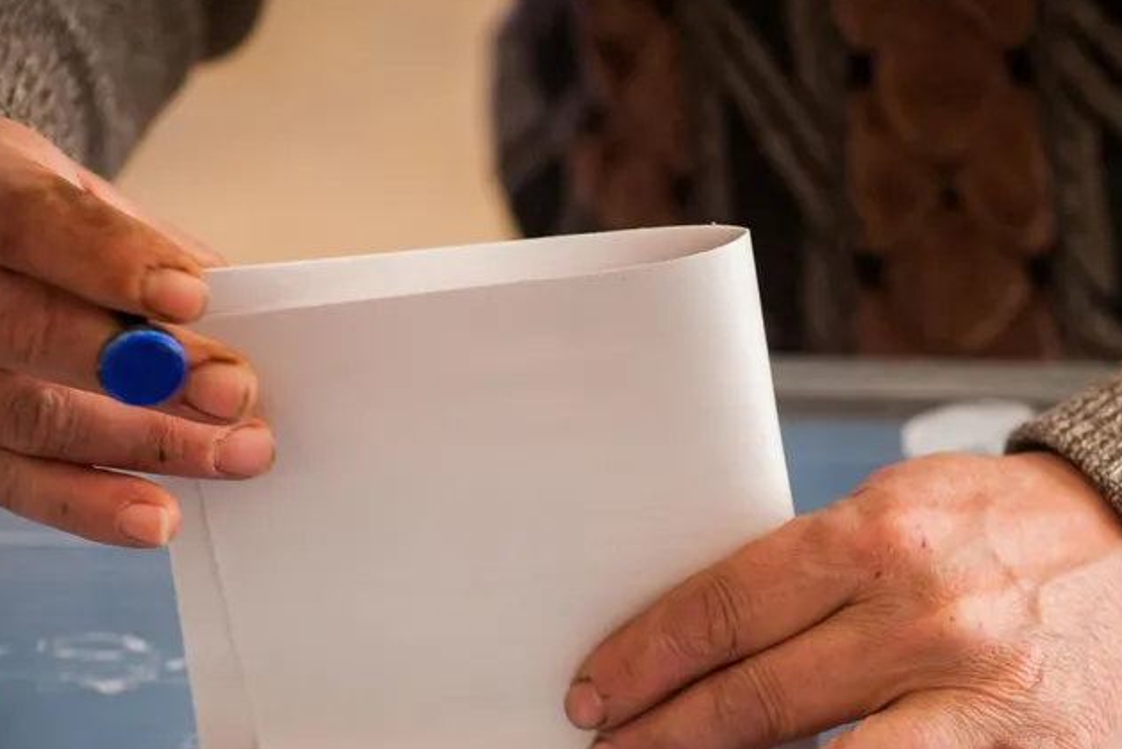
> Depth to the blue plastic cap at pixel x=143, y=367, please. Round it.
0.56 m from the camera.
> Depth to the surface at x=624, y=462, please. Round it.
0.58 m from the camera.
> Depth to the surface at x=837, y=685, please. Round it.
0.59 m from the camera.
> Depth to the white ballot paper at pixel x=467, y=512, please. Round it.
0.59 m from the camera.
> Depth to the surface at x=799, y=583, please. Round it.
0.60 m from the camera.
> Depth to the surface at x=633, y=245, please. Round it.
0.58 m from the camera.
